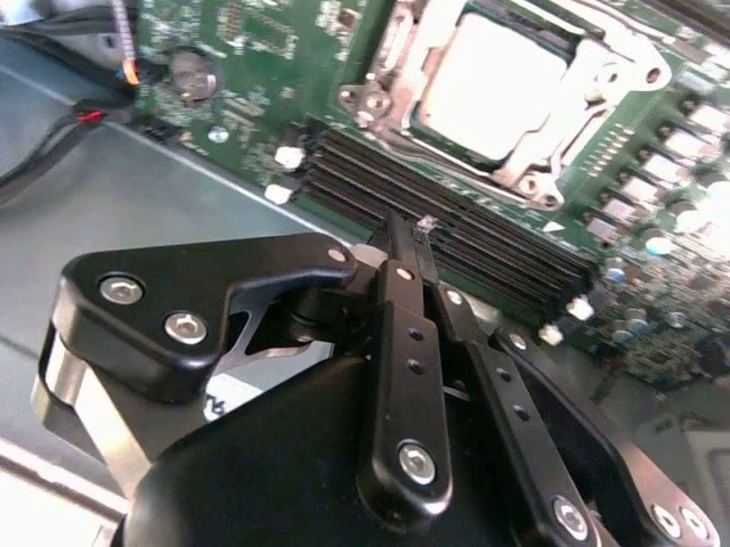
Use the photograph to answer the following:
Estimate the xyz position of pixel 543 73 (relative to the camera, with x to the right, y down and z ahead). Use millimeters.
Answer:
(62, -68, 154)

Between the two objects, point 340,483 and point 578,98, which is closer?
point 340,483

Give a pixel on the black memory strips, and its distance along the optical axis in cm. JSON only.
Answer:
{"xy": [479, 244], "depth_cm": 20.9}

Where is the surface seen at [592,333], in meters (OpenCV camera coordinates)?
(0.114, 0.031, 0.223)

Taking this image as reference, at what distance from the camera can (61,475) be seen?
111mm

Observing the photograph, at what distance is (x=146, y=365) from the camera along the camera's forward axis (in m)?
0.066

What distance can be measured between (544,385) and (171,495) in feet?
0.271

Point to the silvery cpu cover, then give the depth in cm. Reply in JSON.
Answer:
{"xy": [519, 171], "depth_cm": 17.7}

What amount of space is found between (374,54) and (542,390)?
13.6cm

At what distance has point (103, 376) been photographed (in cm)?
6.9

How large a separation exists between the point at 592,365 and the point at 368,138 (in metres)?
0.160

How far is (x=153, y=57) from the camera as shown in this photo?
7.88 inches

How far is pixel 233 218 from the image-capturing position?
0.682ft

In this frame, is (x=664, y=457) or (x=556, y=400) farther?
(x=664, y=457)

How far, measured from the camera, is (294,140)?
188mm

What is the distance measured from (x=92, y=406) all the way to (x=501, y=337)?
3.57 inches

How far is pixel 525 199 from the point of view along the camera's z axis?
7.37 inches

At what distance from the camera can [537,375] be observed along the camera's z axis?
0.106m

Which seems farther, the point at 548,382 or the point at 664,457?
the point at 664,457
